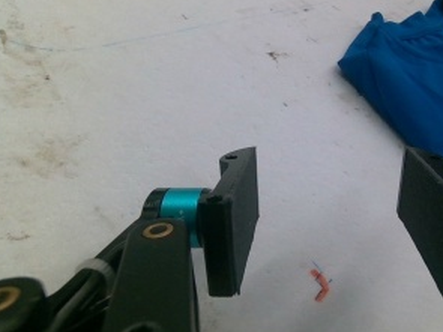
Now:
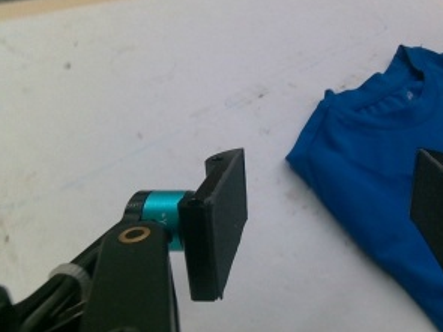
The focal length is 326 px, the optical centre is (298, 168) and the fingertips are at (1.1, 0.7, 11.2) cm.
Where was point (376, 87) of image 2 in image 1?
[418, 25]
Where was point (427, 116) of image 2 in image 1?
out of view
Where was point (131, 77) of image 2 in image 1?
out of view
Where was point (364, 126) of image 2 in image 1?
[410, 54]
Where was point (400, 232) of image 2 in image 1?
out of view
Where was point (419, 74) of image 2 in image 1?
out of view
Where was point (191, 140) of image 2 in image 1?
[239, 31]
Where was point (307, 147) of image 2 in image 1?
[357, 60]
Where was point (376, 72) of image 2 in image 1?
[418, 11]
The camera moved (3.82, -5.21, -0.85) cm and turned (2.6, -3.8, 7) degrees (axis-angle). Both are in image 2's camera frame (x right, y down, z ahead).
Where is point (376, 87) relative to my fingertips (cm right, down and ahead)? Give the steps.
In image 1: (418, 25)
Lens distortion: small
Without the rotation = (418, 25) rotated by (-2.6, 3.8, -7) degrees = (423, 24)
Shift in y = 24 − 87 = -63 px
Pixels from centre = 24 − 168 = -144 px
Depth = (focal length × move down − pixels from centre × move ahead) ÷ shift = (326 × (-5.21) − (-144) × (-0.85)) ÷ (-63) = (-1698.46 − 122.4) ÷ (-63) = -1820.86 ÷ (-63) = 28.9 cm
Right of the camera = (x − centre x) × depth ÷ focal length = (376 − 298) × 28.9 ÷ 326 = 6.9 cm
Down from the camera = (y − centre y) × depth ÷ focal length = (87 − 168) × 28.9 ÷ 326 = -7.2 cm
From the fingertips = (right, down, depth) − fingertips = (6.9, -7.2, 28.9) − (1.1, 0.7, 11.2) = (5.8, -7.9, 17.7) cm
If I closed now, would that point be between the fingertips? no
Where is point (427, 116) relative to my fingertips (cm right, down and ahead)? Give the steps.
In image 1: out of view, so can't triangulate
Estimated depth ≈ 26.8 cm
Right of the camera = (x − centre x) × depth ÷ focal length = (427 − 298) × 26.8 ÷ 326 = 10.6 cm
Down from the camera = (y − centre y) × depth ÷ focal length = (116 − 168) × 26.8 ÷ 326 = -4.3 cm
From the fingertips = (right, down, depth) − fingertips = (10.6, -4.3, 26.8) − (1.1, 0.7, 11.2) = (9.5, -5.0, 15.6) cm
If I closed now, would that point be between the fingertips? no
